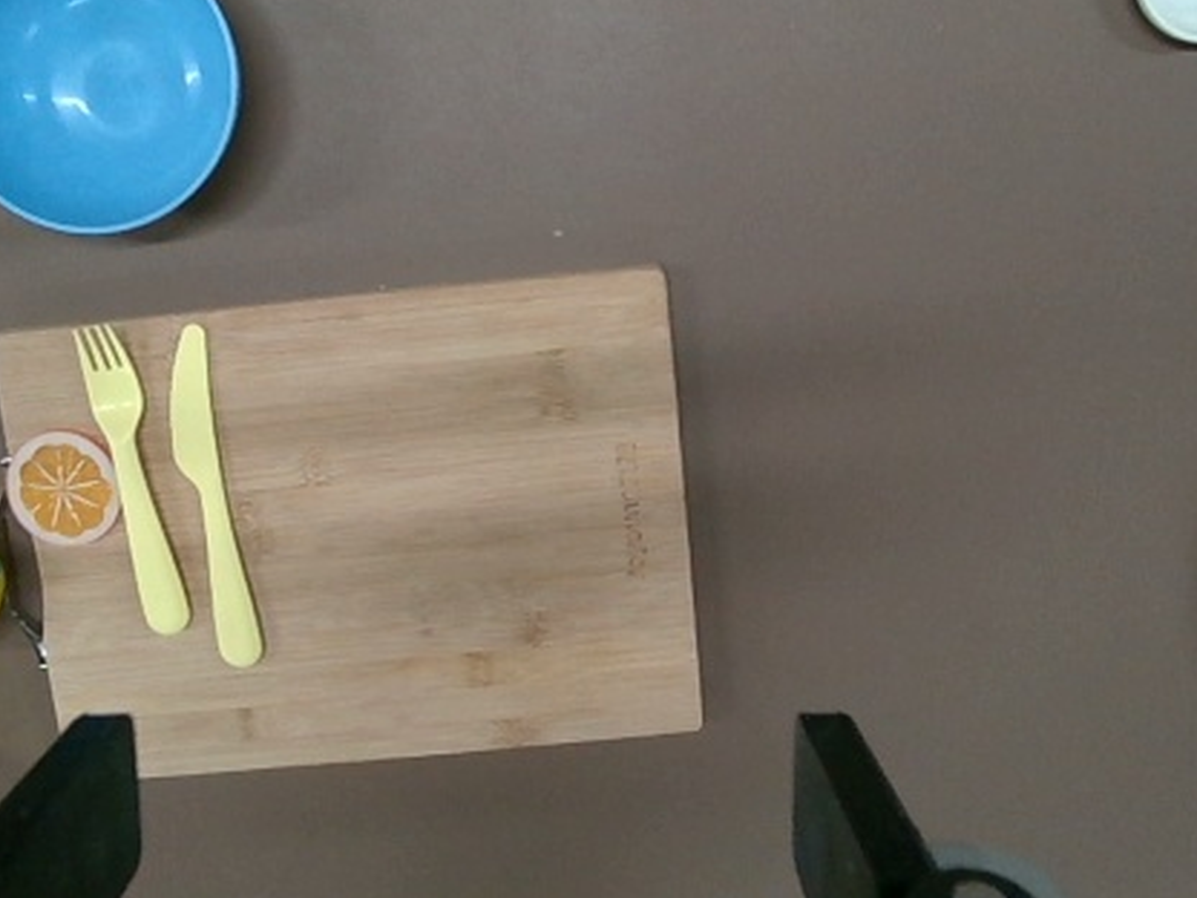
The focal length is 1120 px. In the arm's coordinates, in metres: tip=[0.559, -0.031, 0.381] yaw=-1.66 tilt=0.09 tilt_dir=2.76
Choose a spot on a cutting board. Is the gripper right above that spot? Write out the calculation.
Cutting board: pixel (456, 456)
Going straight down, the gripper lands at: (537, 308)
Offset right in the picture ~ -0.041 m
Offset up in the picture ~ -0.072 m
Picture right, in the arm's axes = (cos(yaw), sin(yaw)) = (cos(-1.66), sin(-1.66)) = (-0.089, -0.996)
Picture up, in the arm's axes = (-sin(yaw), cos(yaw)) = (0.996, -0.089)
Move = offset right * picture right + offset up * picture up = -0.041 * (-0.089, -0.996) + (-0.072) * (0.996, -0.089) = (-0.068, 0.047) m
Target = tip + move = (0.559, -0.031) + (-0.068, 0.047) = (0.491, 0.016) m
Length of the move = sqrt((-0.068)**2 + 0.047**2) = 0.083 m
Lined up (within 0.02 m)? 0.083 >= 0.02, so no
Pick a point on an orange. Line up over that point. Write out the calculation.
Orange: pixel (58, 479)
Going straight down, the gripper lands at: (537, 308)
Offset right in the picture ~ -0.237 m
Offset up in the picture ~ -0.078 m
Picture right, in the arm's axes = (cos(yaw), sin(yaw)) = (cos(-1.66), sin(-1.66)) = (-0.089, -0.996)
Picture up, in the arm's axes = (-sin(yaw), cos(yaw)) = (0.996, -0.089)
Move = offset right * picture right + offset up * picture up = -0.237 * (-0.089, -0.996) + (-0.078) * (0.996, -0.089) = (-0.057, 0.243) m
Target = tip + move = (0.559, -0.031) + (-0.057, 0.243) = (0.502, 0.212) m
Length of the move = sqrt((-0.057)**2 + 0.243**2) = 0.250 m
Lined up already (within 0.02 m)? 0.250 >= 0.02, so no
